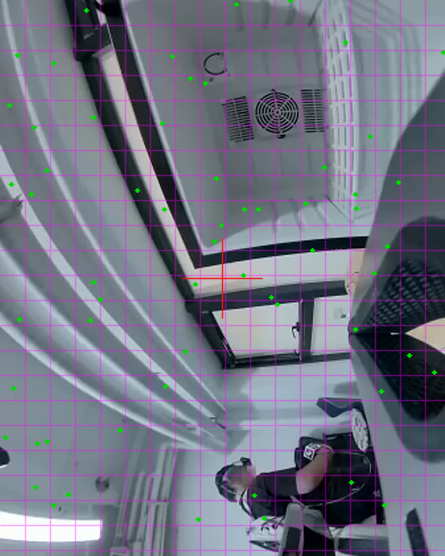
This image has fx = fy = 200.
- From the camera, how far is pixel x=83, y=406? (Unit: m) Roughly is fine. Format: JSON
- {"result_m": 1.6}
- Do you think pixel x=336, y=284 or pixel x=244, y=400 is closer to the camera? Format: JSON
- {"result": "pixel x=336, y=284"}
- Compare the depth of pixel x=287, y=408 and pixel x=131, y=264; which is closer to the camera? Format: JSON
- {"result": "pixel x=131, y=264"}
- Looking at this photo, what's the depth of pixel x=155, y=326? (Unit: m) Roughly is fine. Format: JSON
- {"result_m": 1.3}
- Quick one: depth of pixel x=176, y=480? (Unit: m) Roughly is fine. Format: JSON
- {"result_m": 1.7}
